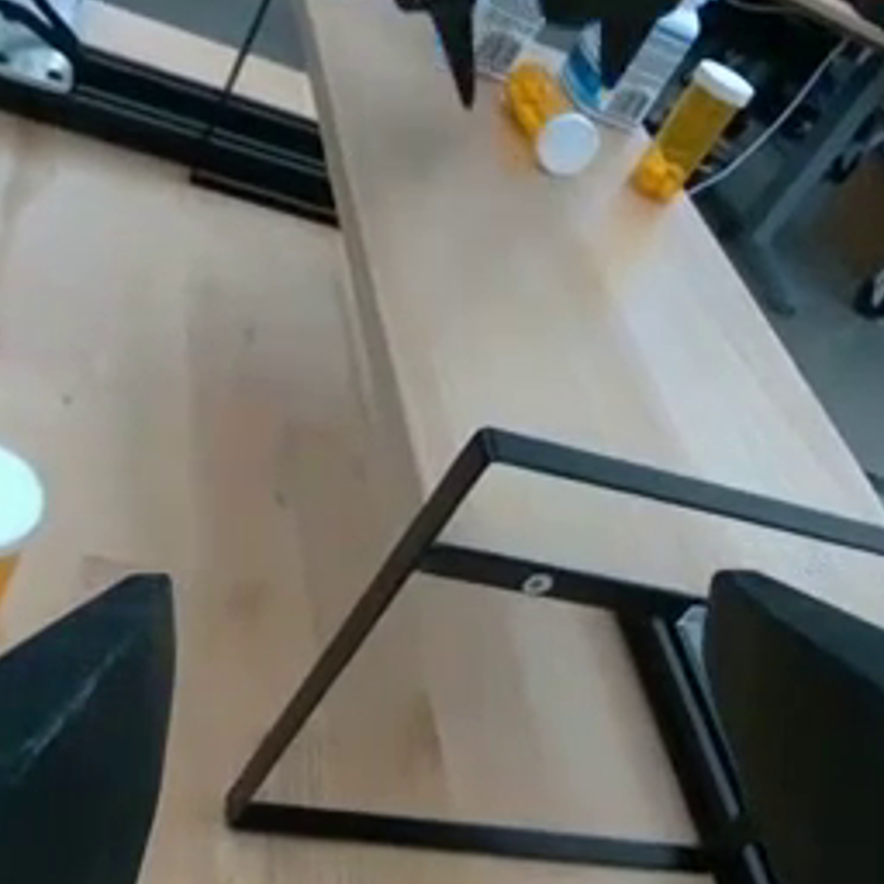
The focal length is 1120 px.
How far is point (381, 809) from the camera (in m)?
0.393
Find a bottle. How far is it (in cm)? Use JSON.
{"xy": [719, 91], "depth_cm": 47.9}
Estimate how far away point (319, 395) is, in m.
0.554
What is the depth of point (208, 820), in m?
0.363
